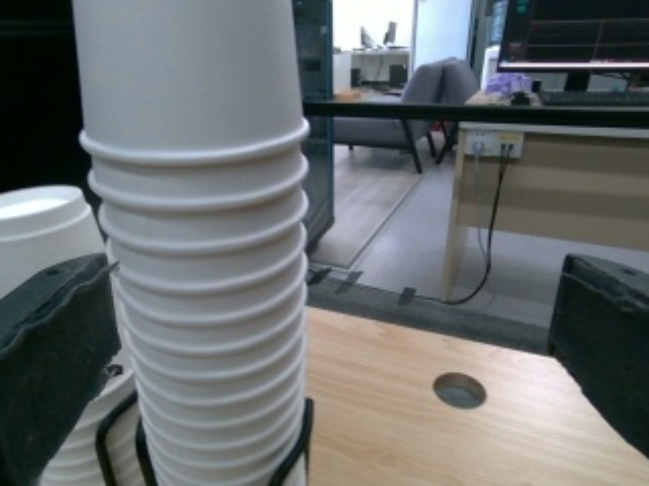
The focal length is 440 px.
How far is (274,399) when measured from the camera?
201mm

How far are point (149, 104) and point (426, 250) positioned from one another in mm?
2147

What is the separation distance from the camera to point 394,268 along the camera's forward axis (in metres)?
2.040

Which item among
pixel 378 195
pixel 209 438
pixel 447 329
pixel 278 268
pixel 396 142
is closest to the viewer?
pixel 278 268

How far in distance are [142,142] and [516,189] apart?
1.553 metres

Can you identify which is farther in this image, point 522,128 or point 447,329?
point 447,329

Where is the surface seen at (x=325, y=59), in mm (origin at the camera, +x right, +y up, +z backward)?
(2, 834, -2004)

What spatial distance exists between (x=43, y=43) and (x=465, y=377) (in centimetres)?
129.0

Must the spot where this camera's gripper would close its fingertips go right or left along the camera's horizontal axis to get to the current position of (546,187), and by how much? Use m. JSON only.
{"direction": "right", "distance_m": 0.719}

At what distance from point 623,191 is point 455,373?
126.4 centimetres

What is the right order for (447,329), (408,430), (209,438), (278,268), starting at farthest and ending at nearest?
(447,329)
(408,430)
(209,438)
(278,268)

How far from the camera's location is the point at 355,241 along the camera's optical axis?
2298 mm

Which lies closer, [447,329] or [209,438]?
[209,438]

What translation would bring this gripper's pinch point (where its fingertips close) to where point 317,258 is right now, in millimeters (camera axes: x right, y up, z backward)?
(-39, -67, -2015)

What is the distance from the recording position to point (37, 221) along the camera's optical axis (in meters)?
0.210

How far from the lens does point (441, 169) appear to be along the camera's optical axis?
347.1 cm

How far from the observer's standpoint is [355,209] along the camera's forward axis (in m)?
2.721

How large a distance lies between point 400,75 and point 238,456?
5.088 meters

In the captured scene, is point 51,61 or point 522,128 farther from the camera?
point 522,128

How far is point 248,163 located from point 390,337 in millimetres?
407

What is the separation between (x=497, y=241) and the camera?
2281 millimetres

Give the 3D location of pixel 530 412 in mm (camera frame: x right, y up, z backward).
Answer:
(188, -156, -417)

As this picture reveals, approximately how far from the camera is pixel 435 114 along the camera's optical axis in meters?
1.135

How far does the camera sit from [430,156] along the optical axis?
3.809m

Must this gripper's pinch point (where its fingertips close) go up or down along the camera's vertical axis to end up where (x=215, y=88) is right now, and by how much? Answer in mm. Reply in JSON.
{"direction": "up", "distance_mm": 56}

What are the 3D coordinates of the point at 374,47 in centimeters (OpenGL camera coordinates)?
(52.9, 211.8, -480.2)

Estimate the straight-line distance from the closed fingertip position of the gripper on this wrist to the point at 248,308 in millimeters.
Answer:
70
